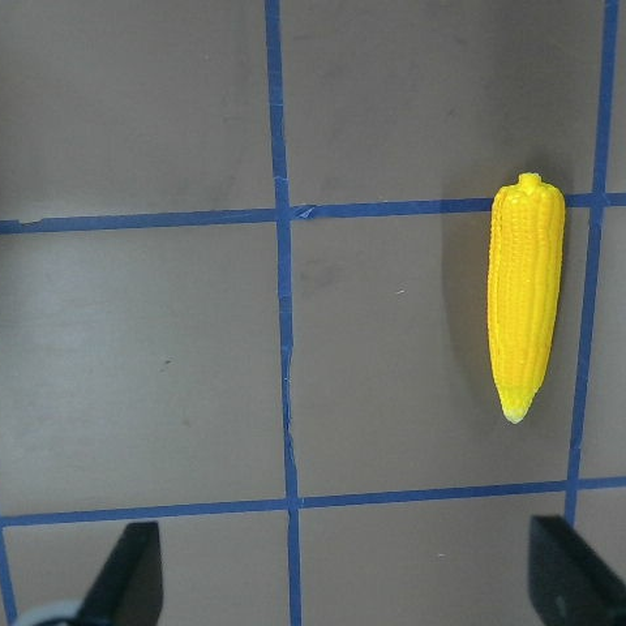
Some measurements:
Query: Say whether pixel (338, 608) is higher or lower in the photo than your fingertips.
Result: lower
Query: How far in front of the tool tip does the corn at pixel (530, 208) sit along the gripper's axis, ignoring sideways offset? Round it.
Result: 26 centimetres
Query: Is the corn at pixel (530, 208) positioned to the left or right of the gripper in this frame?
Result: right
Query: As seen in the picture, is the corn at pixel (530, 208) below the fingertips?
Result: no
